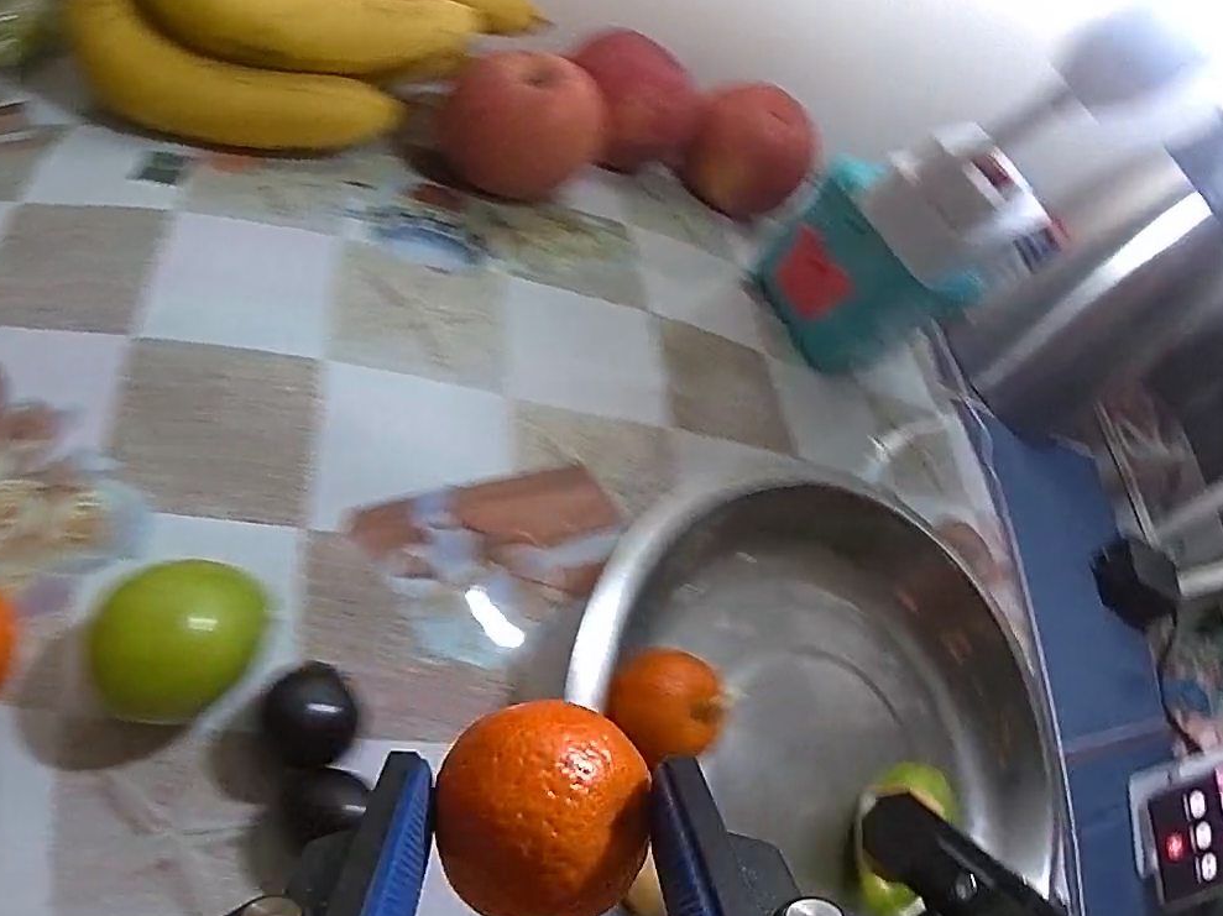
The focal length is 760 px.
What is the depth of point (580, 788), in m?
0.11
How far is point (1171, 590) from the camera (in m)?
0.39
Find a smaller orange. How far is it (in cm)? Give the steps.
Position in the image: (667, 697)
Edges: (631, 656), (707, 747)
Apparent span = √((707 - 631)² + (747 - 656)²) = 119 px
Actual span ≈ 3.5 cm
Depth = focal length · actual span / apparent span = 760 · 3.5 / 119 = 22.4 cm
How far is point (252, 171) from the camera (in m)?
0.27
